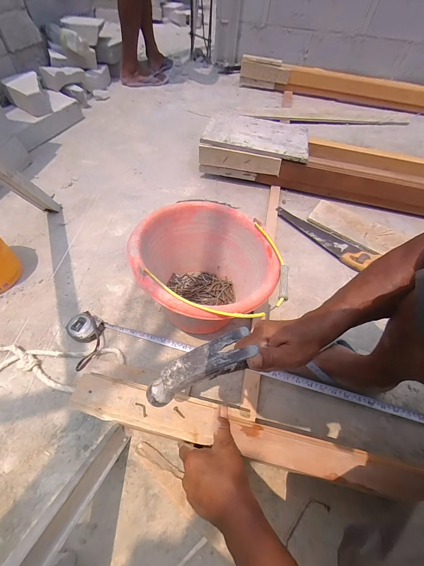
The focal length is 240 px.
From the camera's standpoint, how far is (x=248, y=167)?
868 millimetres

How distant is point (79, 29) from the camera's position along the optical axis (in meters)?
1.35

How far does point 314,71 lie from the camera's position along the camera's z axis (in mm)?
1443

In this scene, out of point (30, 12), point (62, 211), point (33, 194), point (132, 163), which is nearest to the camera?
point (33, 194)

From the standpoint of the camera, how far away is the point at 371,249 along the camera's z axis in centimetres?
77.7

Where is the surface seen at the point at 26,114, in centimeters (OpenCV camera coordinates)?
(-81.6, -73.7, 108.7)

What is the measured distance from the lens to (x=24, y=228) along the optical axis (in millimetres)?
754

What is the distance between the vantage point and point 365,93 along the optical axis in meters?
1.56

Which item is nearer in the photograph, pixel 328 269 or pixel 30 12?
pixel 328 269

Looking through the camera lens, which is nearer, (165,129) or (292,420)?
(292,420)

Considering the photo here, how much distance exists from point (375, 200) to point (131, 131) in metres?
1.07

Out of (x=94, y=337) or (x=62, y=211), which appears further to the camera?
(x=62, y=211)

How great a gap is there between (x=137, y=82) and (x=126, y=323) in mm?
1646

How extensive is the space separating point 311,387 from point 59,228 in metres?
0.82

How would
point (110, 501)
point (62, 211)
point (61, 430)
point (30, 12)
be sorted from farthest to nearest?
point (30, 12)
point (62, 211)
point (61, 430)
point (110, 501)

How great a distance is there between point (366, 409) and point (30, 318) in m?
0.78

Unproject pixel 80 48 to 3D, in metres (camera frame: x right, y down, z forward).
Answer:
(-0.669, -1.194, 1.268)

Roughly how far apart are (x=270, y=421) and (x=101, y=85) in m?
1.83

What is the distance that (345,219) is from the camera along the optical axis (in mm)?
824

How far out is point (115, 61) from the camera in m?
1.46

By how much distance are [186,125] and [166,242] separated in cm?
94.9

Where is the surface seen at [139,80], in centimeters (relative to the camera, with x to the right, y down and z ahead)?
(-44.1, -123.7, 151.9)

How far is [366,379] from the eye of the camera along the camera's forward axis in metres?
0.45
